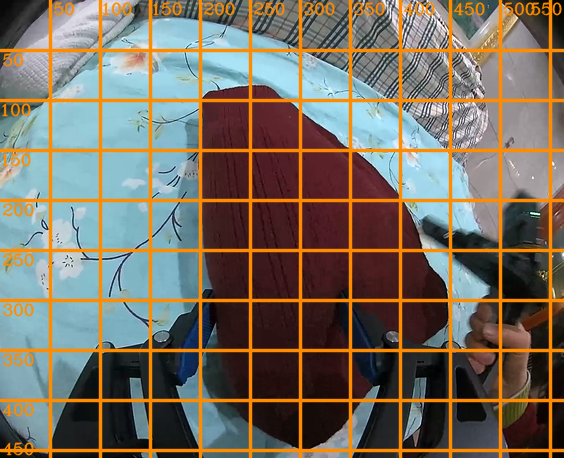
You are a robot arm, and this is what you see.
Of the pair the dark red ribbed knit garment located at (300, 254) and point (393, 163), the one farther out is point (393, 163).
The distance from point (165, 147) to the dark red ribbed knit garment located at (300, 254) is 6 in.
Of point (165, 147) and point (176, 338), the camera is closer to point (176, 338).
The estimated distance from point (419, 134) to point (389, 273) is 24 in.
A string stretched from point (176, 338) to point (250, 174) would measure 4 in.
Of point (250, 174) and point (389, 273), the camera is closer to point (250, 174).
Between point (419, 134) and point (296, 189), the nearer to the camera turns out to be point (296, 189).
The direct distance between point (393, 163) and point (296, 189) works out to 14 in.
